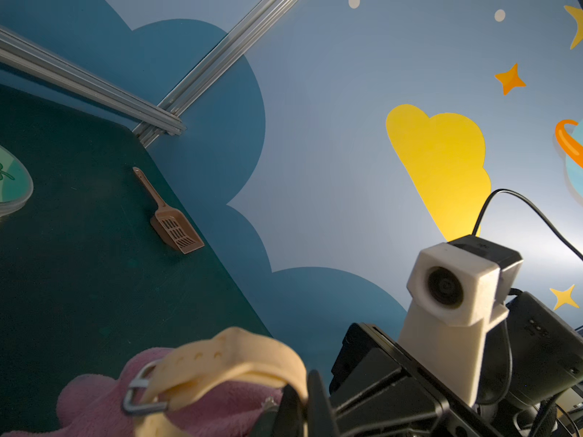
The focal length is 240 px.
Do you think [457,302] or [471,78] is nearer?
[457,302]

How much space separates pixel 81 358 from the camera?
271mm

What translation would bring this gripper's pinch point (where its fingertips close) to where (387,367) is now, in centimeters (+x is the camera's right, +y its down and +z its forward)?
(5.5, 2.9, 5.2)

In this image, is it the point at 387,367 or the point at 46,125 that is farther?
the point at 46,125

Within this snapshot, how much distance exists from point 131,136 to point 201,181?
175 millimetres

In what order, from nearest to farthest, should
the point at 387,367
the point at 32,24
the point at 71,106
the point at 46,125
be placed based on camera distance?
1. the point at 387,367
2. the point at 32,24
3. the point at 46,125
4. the point at 71,106

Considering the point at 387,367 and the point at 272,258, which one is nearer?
the point at 387,367

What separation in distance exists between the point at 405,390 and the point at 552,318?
4.82 inches

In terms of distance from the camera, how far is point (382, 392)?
13.1 cm

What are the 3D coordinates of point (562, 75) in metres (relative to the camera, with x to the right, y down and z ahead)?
(0.556, -0.274, 0.499)

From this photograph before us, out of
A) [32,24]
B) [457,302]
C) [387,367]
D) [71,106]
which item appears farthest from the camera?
[71,106]

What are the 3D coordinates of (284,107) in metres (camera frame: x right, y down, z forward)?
(-0.015, -0.242, 0.597)

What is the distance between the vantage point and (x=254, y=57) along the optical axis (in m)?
0.600

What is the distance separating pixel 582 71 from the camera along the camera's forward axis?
493mm

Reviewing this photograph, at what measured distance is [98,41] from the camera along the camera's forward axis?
0.443m

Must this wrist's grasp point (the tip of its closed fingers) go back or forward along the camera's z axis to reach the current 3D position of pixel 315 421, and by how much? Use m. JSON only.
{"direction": "back", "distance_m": 0.026}

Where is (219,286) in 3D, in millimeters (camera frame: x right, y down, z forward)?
(-162, 145, 552)

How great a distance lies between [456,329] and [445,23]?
0.637 metres

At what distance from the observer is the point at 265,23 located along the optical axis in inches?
22.71

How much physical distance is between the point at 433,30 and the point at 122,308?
2.454 ft

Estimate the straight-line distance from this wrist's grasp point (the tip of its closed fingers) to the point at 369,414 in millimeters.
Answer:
67

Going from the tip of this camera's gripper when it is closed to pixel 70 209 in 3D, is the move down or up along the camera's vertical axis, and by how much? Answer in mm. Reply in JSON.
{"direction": "up", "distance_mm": 69}

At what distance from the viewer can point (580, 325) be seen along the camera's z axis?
1.714 ft

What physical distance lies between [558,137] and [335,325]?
0.635 meters

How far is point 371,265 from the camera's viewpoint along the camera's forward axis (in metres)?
0.595

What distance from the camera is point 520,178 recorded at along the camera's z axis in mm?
524

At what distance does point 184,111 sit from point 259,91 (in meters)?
0.196
